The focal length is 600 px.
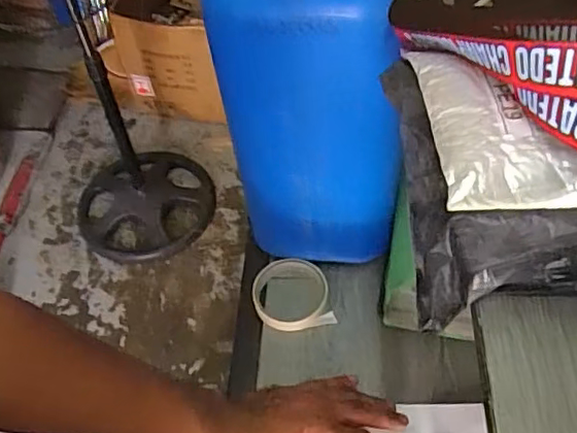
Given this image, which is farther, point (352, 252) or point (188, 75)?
point (188, 75)

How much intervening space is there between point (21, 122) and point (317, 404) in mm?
1968

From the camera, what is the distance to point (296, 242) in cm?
71.0

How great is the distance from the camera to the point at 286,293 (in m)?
0.71

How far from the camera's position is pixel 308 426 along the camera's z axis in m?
0.52

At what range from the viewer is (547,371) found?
0.34 m

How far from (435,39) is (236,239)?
1.47 metres

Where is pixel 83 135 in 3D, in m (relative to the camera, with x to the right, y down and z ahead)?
(-0.737, -0.292, 2.167)

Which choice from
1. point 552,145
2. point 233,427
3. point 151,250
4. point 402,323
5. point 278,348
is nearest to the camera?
point 552,145

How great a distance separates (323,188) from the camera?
63.7 cm

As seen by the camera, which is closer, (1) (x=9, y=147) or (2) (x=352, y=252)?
(2) (x=352, y=252)

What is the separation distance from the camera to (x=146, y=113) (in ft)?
6.97

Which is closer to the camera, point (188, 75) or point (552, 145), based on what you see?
point (552, 145)

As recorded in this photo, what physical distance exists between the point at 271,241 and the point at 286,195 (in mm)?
88

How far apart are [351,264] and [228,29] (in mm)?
344

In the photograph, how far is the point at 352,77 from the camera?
1.688 ft

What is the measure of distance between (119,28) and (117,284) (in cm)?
88.8

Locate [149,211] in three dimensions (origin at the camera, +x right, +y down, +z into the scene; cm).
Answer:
(-41.9, -1.4, 182.1)

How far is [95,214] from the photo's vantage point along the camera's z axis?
1877 mm

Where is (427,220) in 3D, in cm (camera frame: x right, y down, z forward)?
(7.8, 0.2, 34.0)

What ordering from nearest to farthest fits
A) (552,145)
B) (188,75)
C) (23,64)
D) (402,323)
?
1. (552,145)
2. (402,323)
3. (188,75)
4. (23,64)

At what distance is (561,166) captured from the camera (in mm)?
294

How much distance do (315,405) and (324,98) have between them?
274mm
